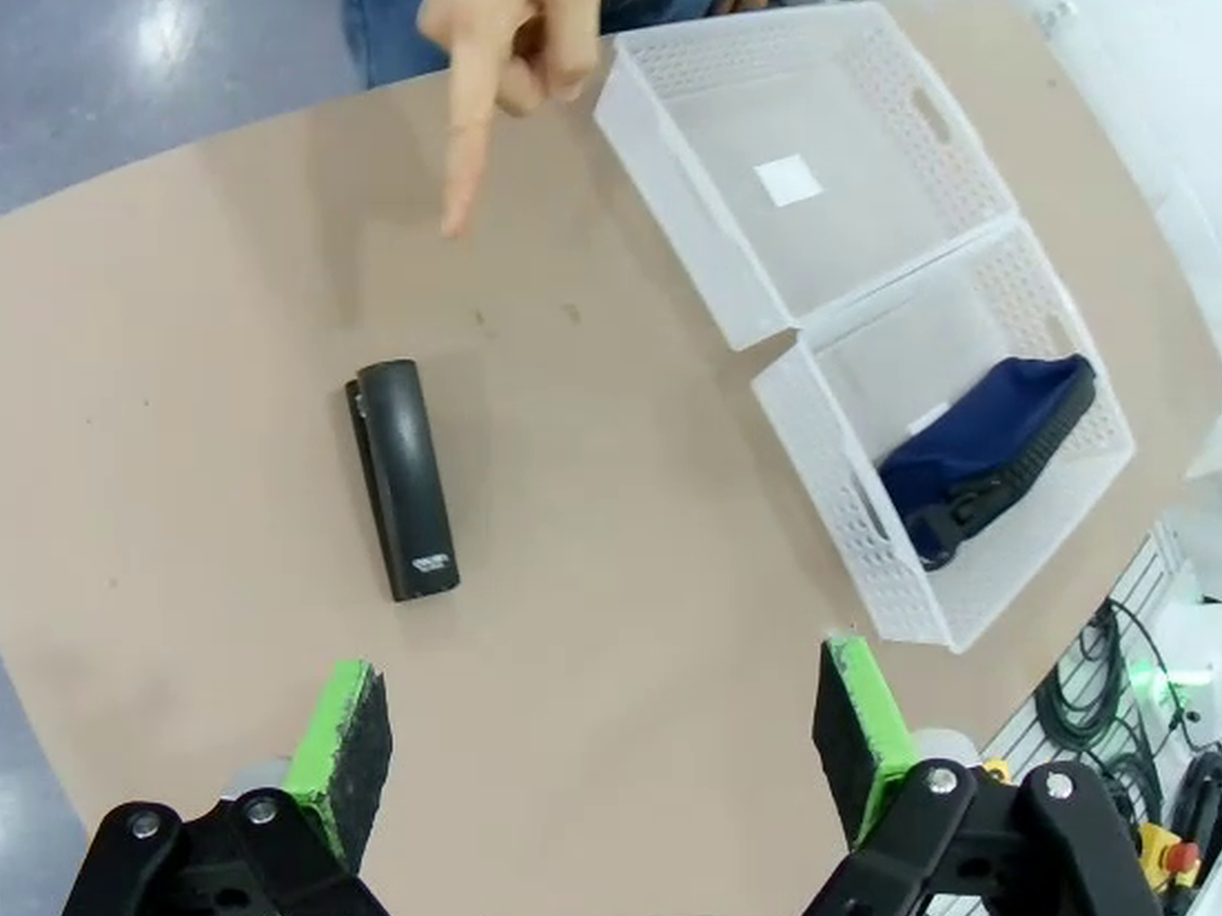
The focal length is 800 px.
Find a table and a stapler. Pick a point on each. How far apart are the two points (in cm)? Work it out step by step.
Table: pixel (129, 420), depth ≈ 37.0 cm
Stapler: pixel (404, 482), depth ≈ 36.4 cm
Offset in the image plane ≈ 15.2 cm
Depth offset = 37.0 - 36.4 = 0.6 cm
Total distance = sqrt(offset in the image plane^2 + depth offset^2) = sqrt(15.2^2 + 0.6^2) = 15.2 cm
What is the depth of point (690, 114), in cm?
54.6
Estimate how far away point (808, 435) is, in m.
0.468
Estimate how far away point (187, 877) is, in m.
0.088
